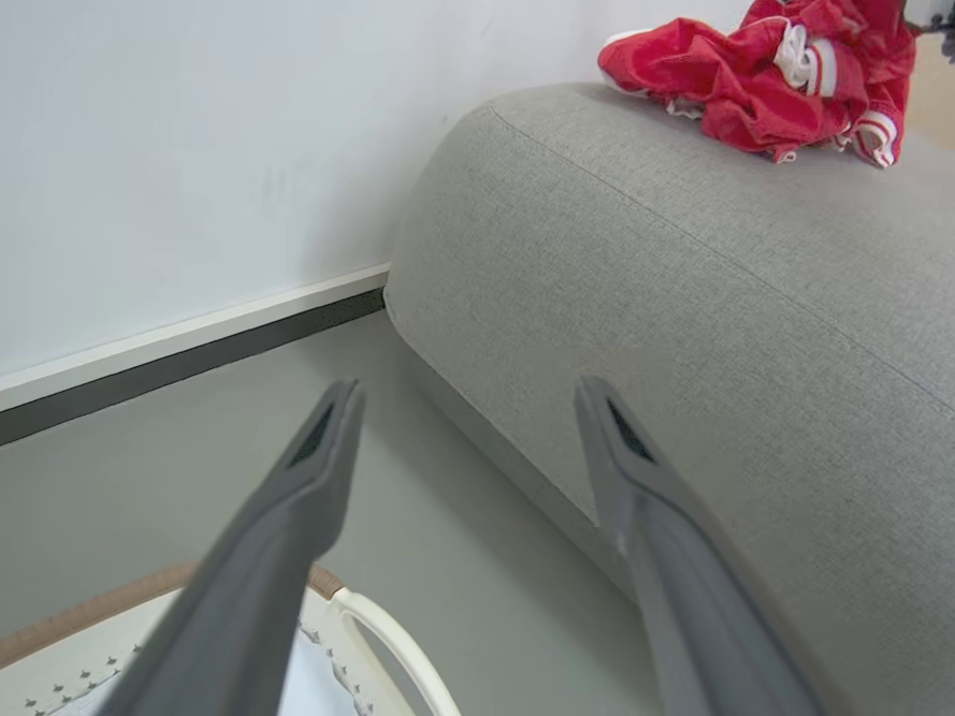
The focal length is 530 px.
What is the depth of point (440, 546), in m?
0.484
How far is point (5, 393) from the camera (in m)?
0.402
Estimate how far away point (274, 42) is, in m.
0.396
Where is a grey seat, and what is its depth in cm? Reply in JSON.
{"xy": [826, 309], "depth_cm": 29.8}
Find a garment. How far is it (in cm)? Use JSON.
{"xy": [793, 84], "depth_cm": 37.4}
